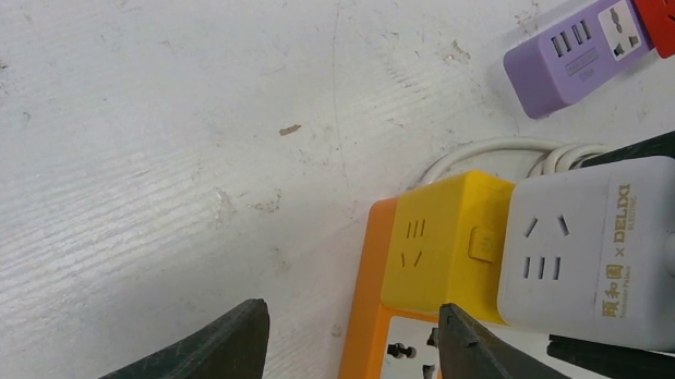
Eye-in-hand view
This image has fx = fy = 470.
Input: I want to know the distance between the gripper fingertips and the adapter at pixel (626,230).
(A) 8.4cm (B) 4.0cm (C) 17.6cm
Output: A
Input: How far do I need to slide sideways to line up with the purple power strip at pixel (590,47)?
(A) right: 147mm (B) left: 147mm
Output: A
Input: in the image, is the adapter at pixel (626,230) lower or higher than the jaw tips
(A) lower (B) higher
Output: B
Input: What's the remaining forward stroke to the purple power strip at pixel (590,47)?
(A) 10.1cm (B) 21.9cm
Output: B
